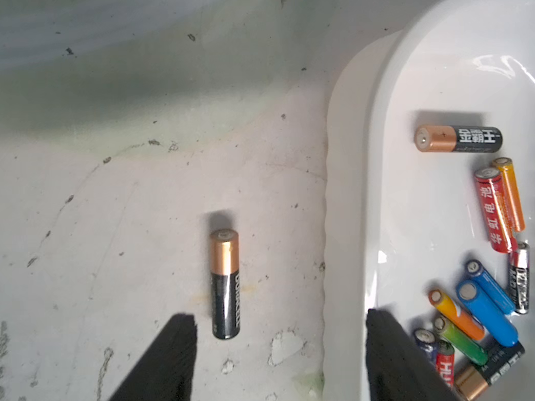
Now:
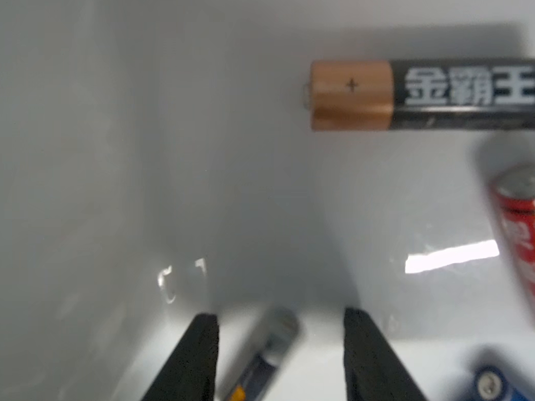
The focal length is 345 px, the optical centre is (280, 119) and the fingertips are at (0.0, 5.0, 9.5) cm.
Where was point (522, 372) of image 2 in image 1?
[482, 259]
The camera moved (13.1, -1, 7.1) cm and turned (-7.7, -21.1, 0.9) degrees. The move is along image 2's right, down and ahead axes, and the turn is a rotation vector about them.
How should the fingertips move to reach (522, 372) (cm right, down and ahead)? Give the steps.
Same point in image 1: (482, 259)
Lens distortion: small
Without the rotation = (482, 259) rotated by (7.7, 21.1, -0.9) degrees = (695, 242)
Parallax in x = 695 − 522 = 173 px
Pixels from centre = 695 − 280 = 415 px
Depth = (focal length × move right − pixels from centre × move ahead) ÷ parallax = (345 × 13.1 − 415 × 7.1) ÷ 173 = (4519.5 − 2946.5) ÷ 173 = 1573 ÷ 173 = 9.1 cm
Right of the camera ≈ 6.4 cm
Down from the camera ≈ 6.2 cm
From the fingertips = (right, down, depth) − fingertips = (6.4, 6.2, 9.1) − (0.0, 5.0, 9.5) = (6.4, 1.2, -0.4) cm
If I closed now, would that point be between the fingertips? no
